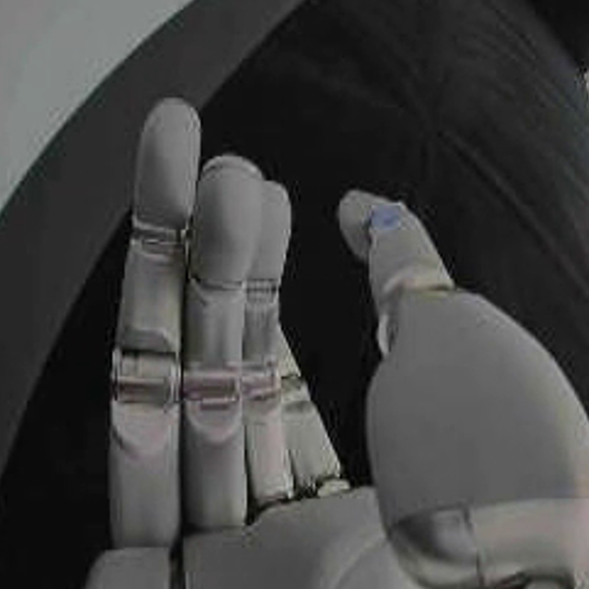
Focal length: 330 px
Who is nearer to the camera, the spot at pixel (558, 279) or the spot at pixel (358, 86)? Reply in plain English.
The spot at pixel (358, 86) is nearer.
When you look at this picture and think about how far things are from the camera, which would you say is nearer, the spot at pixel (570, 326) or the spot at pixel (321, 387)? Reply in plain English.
The spot at pixel (321, 387) is nearer the lens.
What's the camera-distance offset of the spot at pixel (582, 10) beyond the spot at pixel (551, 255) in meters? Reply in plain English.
The gap is 0.582 m.
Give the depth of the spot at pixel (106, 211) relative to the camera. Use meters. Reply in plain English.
Looks like 0.239 m.
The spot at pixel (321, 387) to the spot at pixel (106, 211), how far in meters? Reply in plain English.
About 0.467 m.
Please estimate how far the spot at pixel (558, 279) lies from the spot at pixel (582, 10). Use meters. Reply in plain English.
I'd say 2.262 m.
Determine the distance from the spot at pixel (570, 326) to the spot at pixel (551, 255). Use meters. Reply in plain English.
Around 0.238 m, point to point.
